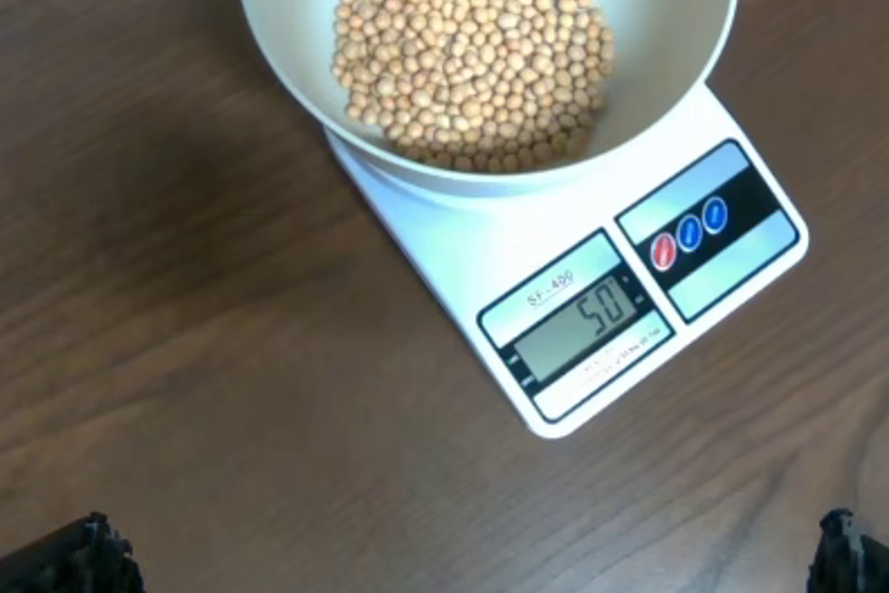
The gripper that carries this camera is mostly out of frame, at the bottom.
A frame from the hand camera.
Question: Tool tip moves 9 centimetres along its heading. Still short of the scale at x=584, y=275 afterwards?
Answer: Yep.

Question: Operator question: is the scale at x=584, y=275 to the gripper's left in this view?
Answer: Nope.

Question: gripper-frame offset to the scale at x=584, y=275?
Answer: 4.5 centimetres to the right, 4.8 centimetres down and 21.1 centimetres forward.

